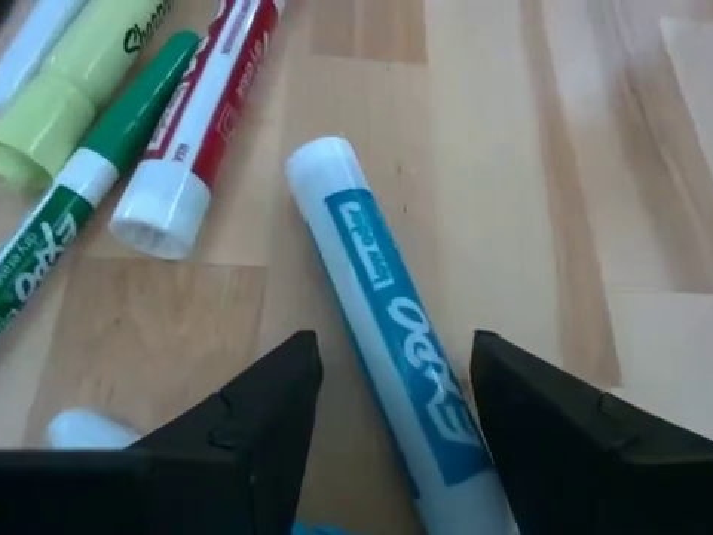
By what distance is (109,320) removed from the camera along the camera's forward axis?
106 millimetres

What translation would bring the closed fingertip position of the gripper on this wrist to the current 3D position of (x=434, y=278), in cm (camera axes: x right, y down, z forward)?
(1.0, -1.7, 0.8)

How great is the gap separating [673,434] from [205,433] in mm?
61

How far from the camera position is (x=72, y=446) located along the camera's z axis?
0.09m

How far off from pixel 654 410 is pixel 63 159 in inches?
5.87

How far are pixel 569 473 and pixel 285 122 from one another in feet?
0.35

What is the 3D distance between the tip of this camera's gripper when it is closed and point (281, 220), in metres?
0.04

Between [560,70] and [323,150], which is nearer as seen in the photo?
[323,150]

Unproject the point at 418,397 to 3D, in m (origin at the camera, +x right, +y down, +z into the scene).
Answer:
(0.011, 0.024, 0.089)

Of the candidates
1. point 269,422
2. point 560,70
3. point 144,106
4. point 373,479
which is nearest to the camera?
point 269,422

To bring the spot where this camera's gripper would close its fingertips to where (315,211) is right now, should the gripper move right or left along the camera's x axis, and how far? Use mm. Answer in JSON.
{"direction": "left", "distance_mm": 18}

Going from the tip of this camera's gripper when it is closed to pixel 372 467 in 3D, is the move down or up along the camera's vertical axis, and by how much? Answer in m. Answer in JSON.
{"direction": "down", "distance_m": 0.021}

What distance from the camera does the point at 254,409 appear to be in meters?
0.07

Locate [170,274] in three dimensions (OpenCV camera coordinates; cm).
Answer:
(-4.3, 0.2, 11.1)

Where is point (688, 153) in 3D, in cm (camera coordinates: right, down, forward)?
(9.9, -3.4, 14.3)

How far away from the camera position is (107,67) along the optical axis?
0.12 metres

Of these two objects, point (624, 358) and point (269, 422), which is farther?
point (624, 358)

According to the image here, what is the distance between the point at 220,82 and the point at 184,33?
0.03m

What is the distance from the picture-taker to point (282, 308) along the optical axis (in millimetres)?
111

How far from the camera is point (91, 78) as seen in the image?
0.375 ft

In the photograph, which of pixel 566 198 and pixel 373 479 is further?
pixel 566 198

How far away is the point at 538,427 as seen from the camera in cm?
7.6

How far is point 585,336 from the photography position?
0.12 metres

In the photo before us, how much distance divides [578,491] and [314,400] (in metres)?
0.05

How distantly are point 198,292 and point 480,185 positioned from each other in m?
0.08

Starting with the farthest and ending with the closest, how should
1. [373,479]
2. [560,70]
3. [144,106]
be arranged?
[560,70] → [144,106] → [373,479]

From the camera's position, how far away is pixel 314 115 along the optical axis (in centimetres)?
13.4
